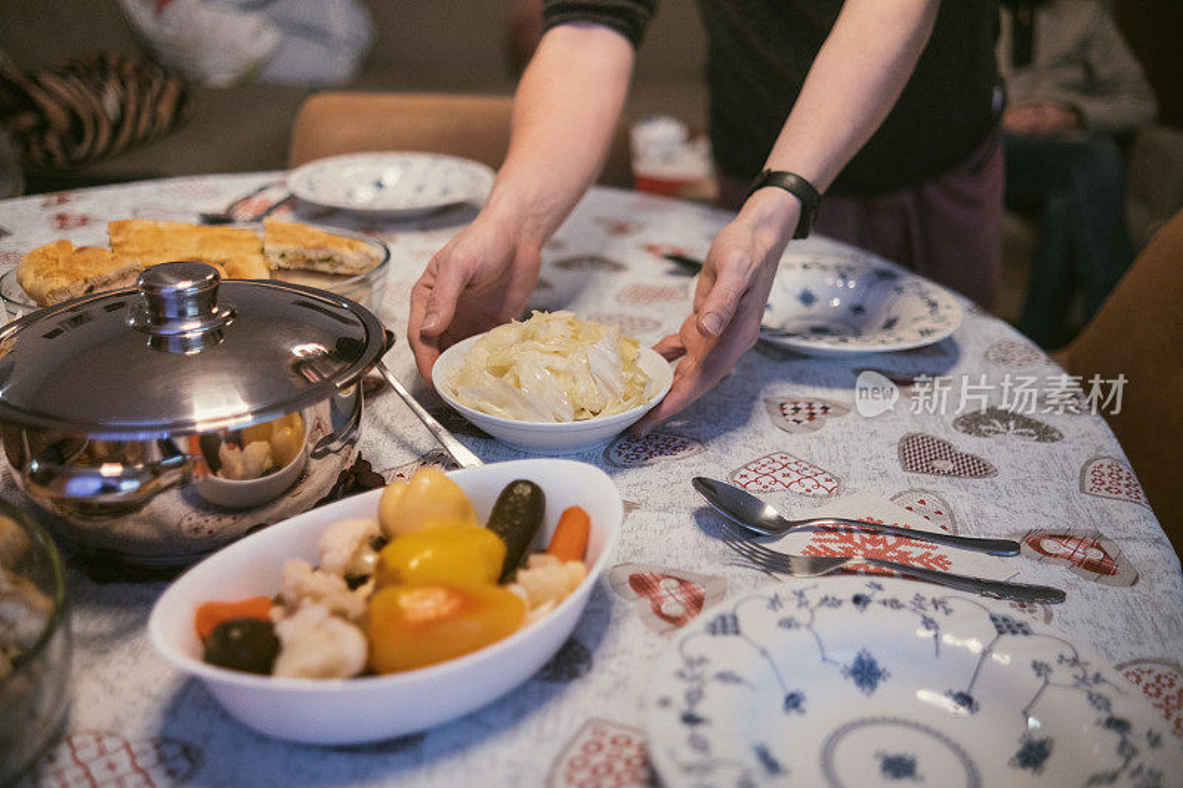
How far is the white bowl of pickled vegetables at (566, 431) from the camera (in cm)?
82.9
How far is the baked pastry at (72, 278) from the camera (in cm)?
94.1
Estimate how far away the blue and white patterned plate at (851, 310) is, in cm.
121.2
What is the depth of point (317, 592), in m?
0.541
